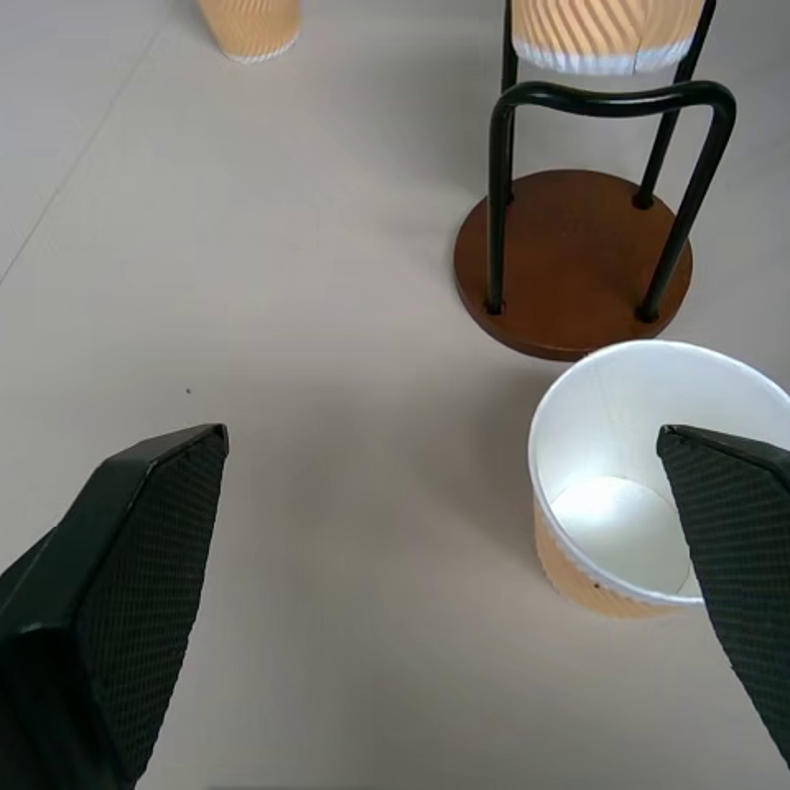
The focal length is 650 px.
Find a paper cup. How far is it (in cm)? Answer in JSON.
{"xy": [254, 32], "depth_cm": 38.8}
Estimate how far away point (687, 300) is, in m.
0.285
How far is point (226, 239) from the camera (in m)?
0.338
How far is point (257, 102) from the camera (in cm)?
38.5
